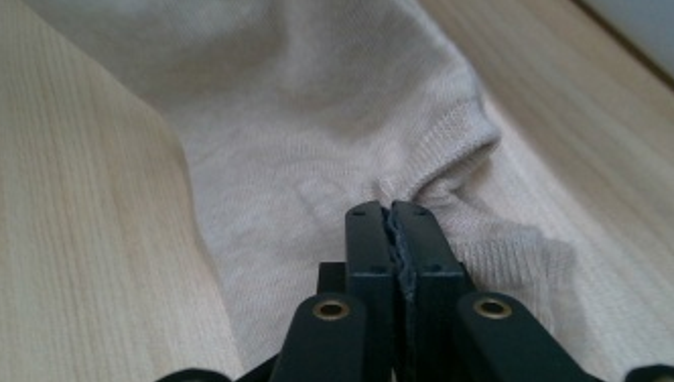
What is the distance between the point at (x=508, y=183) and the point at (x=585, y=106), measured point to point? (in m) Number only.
0.036

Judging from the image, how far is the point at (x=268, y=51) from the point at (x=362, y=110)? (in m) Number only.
0.029

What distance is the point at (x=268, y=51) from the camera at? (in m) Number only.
0.116

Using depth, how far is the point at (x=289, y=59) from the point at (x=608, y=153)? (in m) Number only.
0.092

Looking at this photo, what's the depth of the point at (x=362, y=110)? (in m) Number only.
0.112

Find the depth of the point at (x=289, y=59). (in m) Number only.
0.115

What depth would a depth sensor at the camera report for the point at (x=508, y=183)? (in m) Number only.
0.124

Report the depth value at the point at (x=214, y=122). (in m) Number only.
0.123

